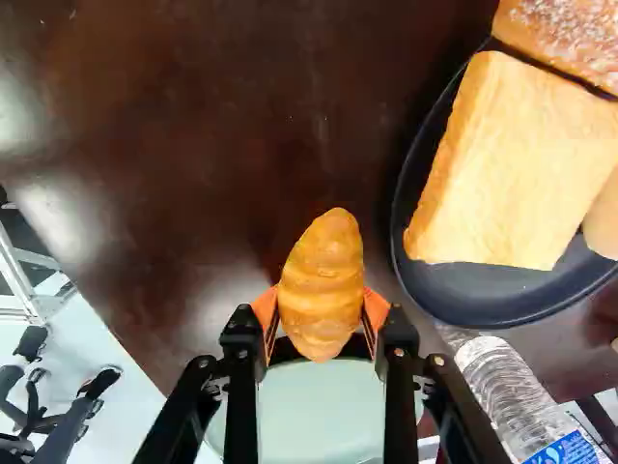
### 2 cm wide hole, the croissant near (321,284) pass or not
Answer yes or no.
No.

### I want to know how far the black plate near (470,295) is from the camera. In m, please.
0.21

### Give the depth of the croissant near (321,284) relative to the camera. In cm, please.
16

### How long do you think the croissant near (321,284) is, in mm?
109

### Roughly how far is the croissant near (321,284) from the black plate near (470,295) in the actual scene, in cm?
15

